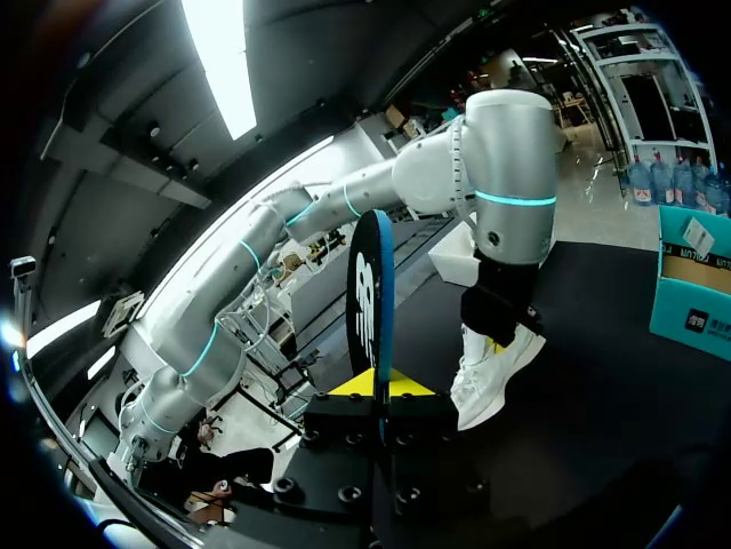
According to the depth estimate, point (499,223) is 0.23 m from the camera.
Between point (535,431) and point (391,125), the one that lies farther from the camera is point (391,125).
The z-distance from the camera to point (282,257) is 4.28 m.
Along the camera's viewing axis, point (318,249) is 4.04 m out.
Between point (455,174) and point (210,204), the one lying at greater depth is point (210,204).
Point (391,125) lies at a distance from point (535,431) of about 5.65 m.
